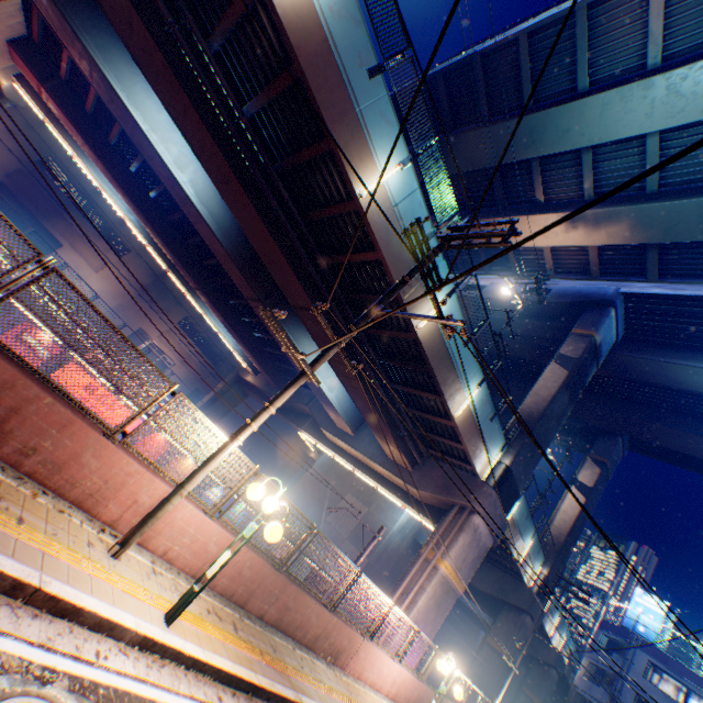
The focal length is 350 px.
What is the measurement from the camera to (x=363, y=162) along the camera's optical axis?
33.6ft

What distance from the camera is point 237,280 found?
62.0ft

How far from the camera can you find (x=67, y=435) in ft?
17.1

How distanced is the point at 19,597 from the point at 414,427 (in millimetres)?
16974

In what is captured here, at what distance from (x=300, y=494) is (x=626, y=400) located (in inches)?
1208

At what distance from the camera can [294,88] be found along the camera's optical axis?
31.3 ft

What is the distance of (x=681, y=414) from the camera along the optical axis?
86.9ft

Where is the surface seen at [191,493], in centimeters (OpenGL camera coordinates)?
(-296, -263, -651)

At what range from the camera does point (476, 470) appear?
701 inches

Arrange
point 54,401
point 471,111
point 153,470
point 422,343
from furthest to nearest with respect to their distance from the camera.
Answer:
point 471,111, point 422,343, point 153,470, point 54,401

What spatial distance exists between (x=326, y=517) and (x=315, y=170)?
29963 millimetres

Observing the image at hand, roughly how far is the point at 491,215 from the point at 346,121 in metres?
17.3

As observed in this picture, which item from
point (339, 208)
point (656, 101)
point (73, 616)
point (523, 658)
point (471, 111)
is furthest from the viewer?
point (523, 658)

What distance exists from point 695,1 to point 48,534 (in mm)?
24819

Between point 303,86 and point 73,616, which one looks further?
point 303,86

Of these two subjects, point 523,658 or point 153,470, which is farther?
point 523,658

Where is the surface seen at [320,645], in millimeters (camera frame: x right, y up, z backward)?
(-846, -7941, -9500)

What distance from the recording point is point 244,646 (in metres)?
6.41

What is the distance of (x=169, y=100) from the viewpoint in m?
11.1

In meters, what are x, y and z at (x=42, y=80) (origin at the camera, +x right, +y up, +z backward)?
(-17.44, 15.27, -19.83)

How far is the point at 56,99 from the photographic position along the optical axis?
66.6ft

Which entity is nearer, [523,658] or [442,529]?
[442,529]

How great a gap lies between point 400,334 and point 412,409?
539 cm
